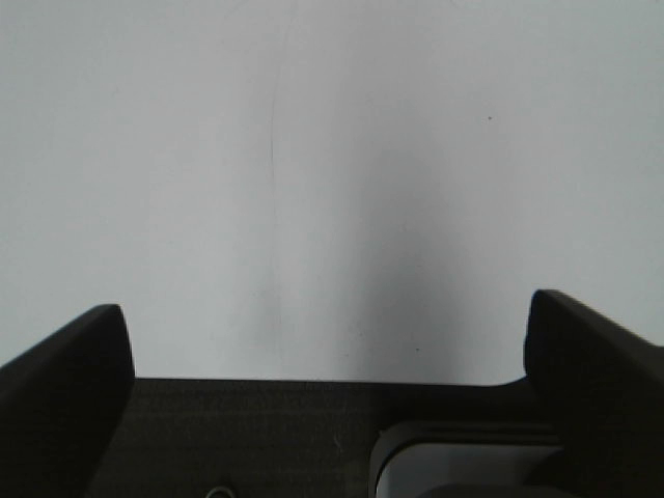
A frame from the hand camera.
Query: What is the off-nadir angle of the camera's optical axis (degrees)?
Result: 4
